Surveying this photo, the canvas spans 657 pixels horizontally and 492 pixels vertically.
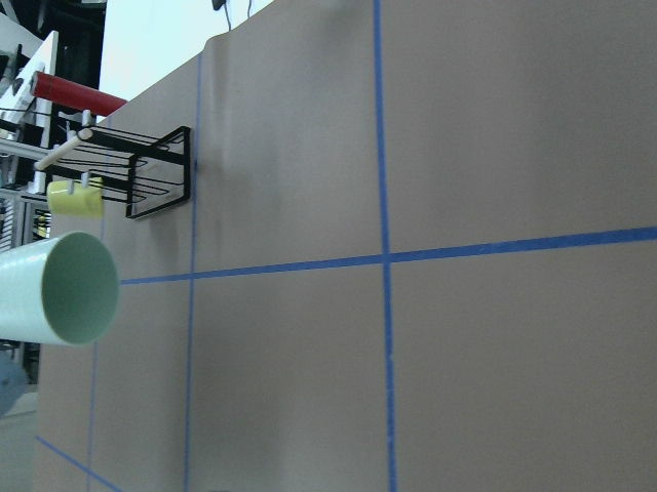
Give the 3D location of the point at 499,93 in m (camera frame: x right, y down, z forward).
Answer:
(0.161, -0.142, 0.445)

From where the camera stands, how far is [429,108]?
496mm

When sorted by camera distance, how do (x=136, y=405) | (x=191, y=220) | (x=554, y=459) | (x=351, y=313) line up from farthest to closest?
(x=136, y=405) > (x=191, y=220) > (x=351, y=313) > (x=554, y=459)

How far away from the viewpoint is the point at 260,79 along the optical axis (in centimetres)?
69.7

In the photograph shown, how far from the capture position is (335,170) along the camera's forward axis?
1.904ft

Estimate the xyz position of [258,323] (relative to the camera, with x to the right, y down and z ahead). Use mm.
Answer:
(-97, 109, 652)

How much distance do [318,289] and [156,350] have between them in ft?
1.331

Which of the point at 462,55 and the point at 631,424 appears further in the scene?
the point at 462,55

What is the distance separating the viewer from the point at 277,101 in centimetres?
66.6

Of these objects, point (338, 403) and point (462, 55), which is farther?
point (338, 403)

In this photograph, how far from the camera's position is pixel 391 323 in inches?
19.86

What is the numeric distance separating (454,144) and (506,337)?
19.4 centimetres

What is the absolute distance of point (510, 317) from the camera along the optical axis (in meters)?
0.420

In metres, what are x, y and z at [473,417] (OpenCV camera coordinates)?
(0.134, 0.160, 0.436)

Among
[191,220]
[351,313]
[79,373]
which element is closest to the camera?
[351,313]

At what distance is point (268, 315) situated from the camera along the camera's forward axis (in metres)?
0.640

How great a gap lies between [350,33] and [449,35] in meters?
0.139

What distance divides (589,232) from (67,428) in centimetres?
111.7

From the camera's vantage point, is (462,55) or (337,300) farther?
(337,300)

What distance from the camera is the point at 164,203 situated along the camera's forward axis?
84.9 cm

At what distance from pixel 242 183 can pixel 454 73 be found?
35.3 cm

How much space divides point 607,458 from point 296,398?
34.4 cm

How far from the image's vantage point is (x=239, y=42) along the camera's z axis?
73.8 centimetres
